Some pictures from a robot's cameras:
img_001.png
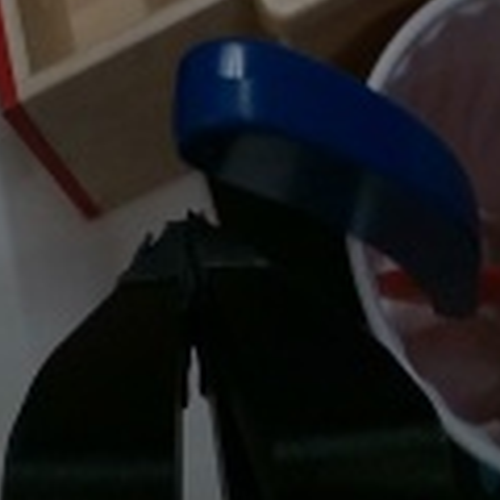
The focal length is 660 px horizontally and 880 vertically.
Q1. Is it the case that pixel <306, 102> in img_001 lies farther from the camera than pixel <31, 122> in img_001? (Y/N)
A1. N

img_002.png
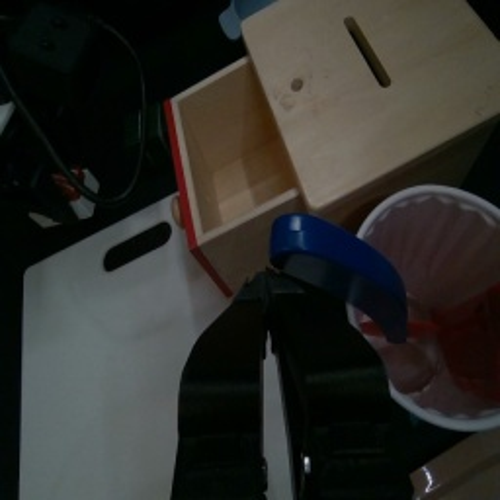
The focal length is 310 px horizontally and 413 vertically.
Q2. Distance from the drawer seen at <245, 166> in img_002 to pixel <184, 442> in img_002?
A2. 12.0 inches

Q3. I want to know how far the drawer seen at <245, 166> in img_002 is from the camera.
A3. 14.0 inches

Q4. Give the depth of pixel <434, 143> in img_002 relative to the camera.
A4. 8.0 inches

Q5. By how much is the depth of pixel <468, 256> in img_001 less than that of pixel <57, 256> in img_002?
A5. 6.9 inches

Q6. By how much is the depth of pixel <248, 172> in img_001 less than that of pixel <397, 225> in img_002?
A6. 2.7 inches

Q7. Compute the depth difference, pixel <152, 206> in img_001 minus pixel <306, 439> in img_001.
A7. 8.7 inches

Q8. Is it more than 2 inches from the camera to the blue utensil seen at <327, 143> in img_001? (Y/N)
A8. Y

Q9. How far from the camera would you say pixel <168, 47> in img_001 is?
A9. 8.8 inches

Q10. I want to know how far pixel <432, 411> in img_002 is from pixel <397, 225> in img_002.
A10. 3.7 inches

